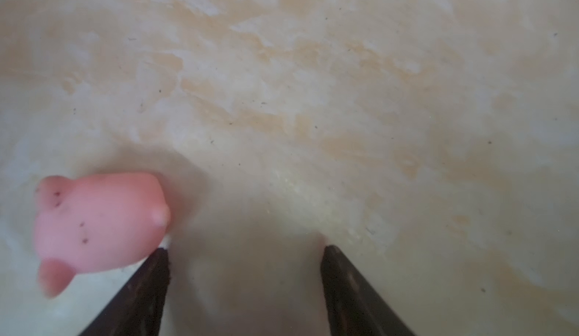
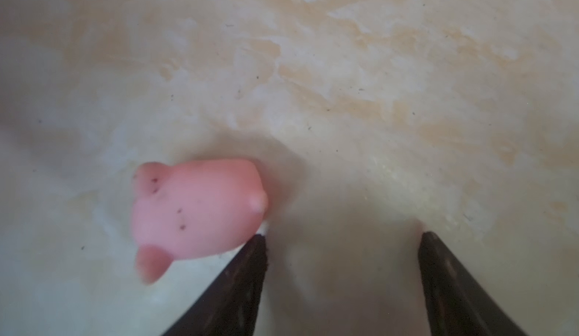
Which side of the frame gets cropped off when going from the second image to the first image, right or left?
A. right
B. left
B. left

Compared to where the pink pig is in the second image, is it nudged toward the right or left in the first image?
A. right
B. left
B. left

